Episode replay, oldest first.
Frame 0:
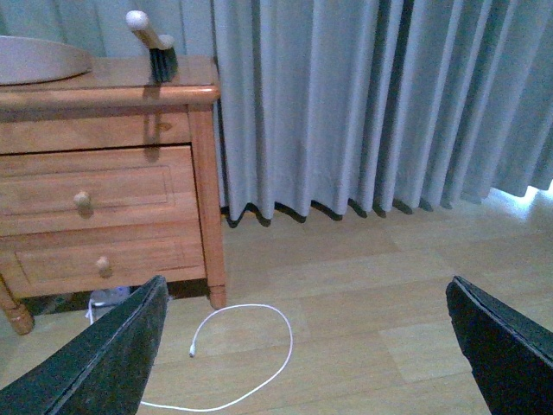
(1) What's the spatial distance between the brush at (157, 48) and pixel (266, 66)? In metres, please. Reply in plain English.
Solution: roughly 0.300 metres
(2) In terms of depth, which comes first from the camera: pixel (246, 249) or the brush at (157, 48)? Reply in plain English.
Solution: The closer one is the brush at (157, 48).
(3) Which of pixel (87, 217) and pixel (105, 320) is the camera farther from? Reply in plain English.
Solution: Pixel (87, 217) is more distant.
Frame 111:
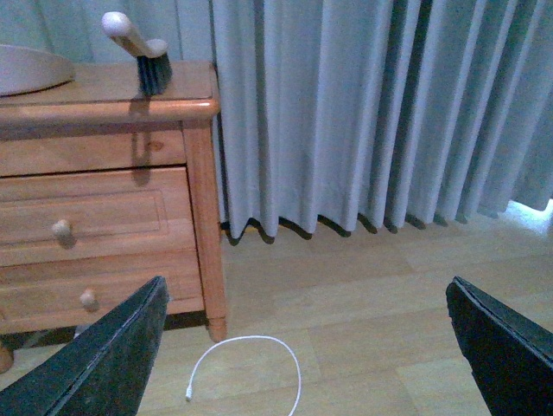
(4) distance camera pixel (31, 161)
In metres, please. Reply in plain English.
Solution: 0.464 metres, roughly.
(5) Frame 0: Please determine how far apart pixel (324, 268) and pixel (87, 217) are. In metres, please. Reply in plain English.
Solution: Looks like 0.637 metres.
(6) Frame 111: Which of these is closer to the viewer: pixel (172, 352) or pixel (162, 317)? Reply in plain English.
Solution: That would be pixel (162, 317).
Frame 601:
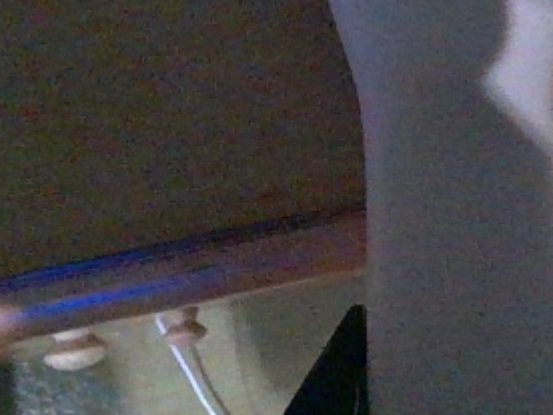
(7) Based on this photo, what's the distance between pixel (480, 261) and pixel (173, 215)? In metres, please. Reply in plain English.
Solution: approx 0.083 metres
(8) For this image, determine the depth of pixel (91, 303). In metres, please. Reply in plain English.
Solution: It's about 0.155 metres away.
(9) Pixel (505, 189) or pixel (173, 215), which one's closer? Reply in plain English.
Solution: Pixel (505, 189) is the nearer one.
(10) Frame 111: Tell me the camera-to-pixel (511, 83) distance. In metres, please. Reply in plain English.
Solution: It's about 0.845 metres away.
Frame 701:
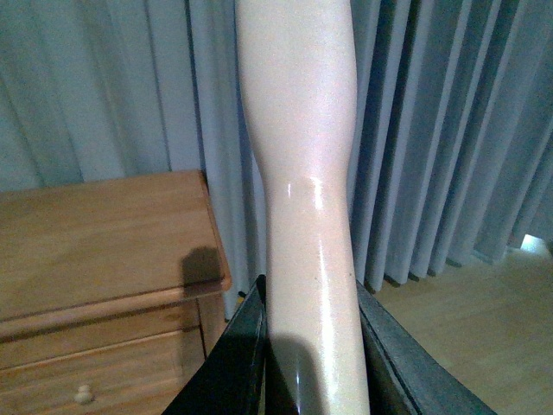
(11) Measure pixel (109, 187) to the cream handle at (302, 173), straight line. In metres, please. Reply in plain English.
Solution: I get 0.741 metres.
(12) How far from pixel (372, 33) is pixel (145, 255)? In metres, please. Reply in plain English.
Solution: Approximately 0.638 metres.
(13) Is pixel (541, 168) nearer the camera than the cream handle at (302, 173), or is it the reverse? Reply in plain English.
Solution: Pretty sure it's the cream handle at (302, 173).
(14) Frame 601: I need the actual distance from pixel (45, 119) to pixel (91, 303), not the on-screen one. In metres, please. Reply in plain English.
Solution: About 0.037 metres apart.
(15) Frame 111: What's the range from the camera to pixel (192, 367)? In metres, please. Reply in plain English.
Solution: The camera is 0.690 metres from pixel (192, 367).
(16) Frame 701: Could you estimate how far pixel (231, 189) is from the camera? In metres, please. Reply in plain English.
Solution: It's 0.829 metres away.
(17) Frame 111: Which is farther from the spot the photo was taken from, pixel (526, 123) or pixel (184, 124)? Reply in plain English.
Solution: That would be pixel (526, 123).
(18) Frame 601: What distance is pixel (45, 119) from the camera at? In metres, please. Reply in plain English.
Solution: It's about 0.161 metres away.
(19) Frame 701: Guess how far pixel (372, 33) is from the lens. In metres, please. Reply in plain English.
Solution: About 0.732 metres.
